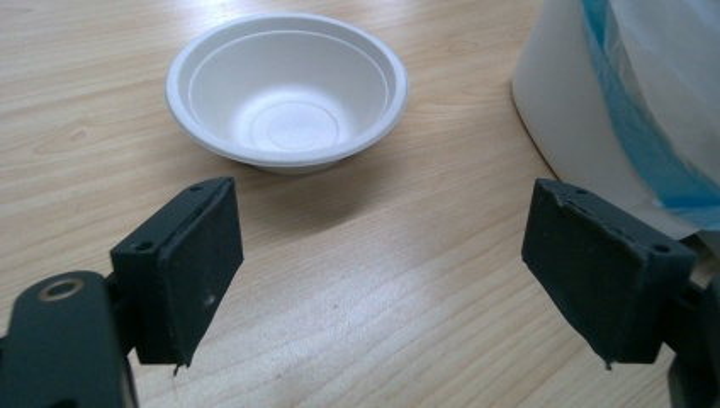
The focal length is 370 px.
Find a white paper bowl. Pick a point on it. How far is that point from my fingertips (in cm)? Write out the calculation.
Where the fingertips would meet: pixel (391, 228), depth ≈ 11.4 cm
White paper bowl: pixel (286, 87), depth ≈ 26.6 cm
Forward = object depth - fingertip depth = 26.6 - 11.4 = 15.2 cm
Right of the fingertips ≈ -6.3 cm
Down from the fingertips ≈ -9.2 cm
Straight-line distance = √(forward² + right² + down²) = √(15.2² + (-6.3)² + (-9.2)²) = 18.9 cm
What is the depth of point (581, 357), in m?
0.18
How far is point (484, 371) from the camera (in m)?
0.17
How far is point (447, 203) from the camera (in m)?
0.22
